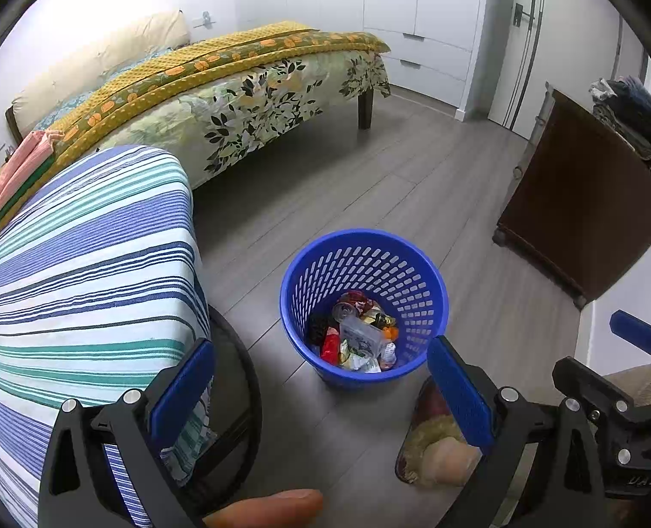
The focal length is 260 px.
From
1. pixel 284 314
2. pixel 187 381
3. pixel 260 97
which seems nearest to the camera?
pixel 187 381

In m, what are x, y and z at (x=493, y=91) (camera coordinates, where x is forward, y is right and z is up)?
(1.305, 1.232, 1.271)

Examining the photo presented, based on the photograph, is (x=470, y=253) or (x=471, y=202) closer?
(x=470, y=253)

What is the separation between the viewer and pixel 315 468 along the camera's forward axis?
424 millimetres

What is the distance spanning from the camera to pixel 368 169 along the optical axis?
0.970 m

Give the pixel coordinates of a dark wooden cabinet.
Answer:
[580,214]

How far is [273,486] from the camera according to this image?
0.396m

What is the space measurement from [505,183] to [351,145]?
751 millimetres

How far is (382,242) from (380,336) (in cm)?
17.6

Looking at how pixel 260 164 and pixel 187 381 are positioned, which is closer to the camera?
pixel 187 381

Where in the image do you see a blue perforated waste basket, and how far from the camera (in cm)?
[413, 283], 46.0 cm

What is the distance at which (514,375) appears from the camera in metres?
0.512

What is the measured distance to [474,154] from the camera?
109.9cm

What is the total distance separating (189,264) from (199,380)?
0.097 metres

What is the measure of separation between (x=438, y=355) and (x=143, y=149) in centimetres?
39.1

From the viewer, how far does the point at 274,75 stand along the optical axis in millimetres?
608

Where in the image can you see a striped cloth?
[83, 274]

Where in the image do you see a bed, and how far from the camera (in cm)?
(220, 95), 53.1 cm

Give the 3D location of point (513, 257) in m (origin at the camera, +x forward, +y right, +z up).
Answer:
(0.730, 0.643, 0.027)

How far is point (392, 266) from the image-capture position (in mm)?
480

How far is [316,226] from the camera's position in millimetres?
796
